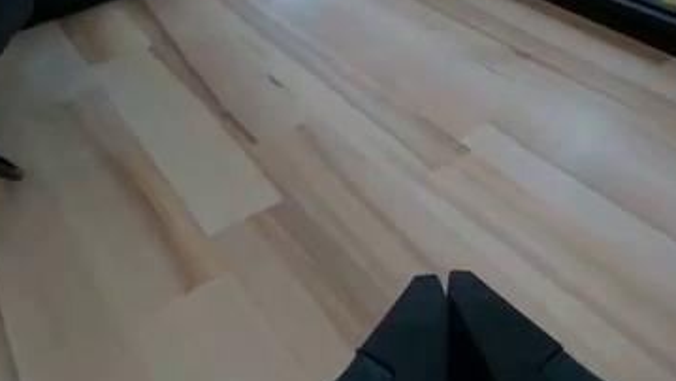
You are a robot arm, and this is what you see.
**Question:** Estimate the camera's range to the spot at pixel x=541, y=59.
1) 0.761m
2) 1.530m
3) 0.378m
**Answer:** 3) 0.378m

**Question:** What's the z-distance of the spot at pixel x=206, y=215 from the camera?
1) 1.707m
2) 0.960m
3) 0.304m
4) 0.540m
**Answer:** 3) 0.304m

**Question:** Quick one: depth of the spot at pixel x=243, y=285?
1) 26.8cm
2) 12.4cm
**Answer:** 1) 26.8cm

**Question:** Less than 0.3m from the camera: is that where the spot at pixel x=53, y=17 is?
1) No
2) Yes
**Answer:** 1) No

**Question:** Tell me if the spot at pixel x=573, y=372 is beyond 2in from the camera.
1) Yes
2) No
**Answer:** 1) Yes

